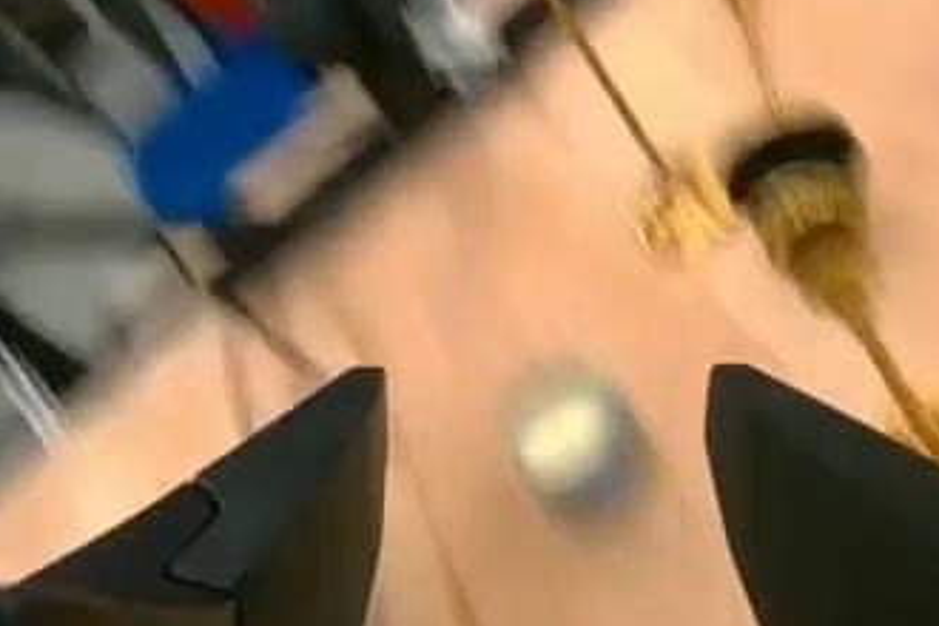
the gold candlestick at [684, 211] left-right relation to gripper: right
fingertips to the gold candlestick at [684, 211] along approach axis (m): 0.40
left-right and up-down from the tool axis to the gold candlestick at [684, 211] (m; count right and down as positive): [0.12, 0.11]
